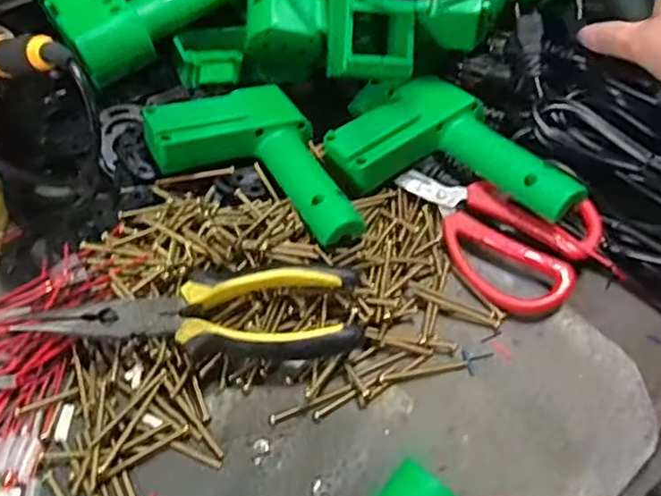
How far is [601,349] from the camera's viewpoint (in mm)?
373

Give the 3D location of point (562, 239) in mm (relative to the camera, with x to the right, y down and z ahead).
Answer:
(147, -6, 388)

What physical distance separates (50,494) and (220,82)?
307 mm

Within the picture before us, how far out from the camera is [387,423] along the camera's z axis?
0.341 metres

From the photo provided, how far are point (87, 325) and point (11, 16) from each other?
36.5 cm

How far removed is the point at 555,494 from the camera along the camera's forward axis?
1.083ft

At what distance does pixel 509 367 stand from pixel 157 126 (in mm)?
272

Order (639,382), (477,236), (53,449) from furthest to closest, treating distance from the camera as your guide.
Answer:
(477,236), (639,382), (53,449)

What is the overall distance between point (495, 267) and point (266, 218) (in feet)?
0.510

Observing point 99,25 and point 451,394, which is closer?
point 451,394

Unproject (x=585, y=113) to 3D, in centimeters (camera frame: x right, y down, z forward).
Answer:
(17.9, -9.5, 42.6)

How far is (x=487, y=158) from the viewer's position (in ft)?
1.337

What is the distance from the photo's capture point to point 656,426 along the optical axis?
0.347m

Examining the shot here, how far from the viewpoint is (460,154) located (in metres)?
0.420

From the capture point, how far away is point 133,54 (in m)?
0.431

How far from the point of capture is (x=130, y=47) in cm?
42.6

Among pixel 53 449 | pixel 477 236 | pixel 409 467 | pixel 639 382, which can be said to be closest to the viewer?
pixel 409 467

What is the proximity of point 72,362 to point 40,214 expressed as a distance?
0.119 meters

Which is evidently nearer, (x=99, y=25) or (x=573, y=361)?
(x=573, y=361)

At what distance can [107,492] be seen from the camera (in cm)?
31.4

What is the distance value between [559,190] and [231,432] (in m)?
0.246

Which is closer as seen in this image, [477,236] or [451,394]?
[451,394]

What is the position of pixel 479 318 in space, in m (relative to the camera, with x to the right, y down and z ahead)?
(0.093, 0.044, 0.383)
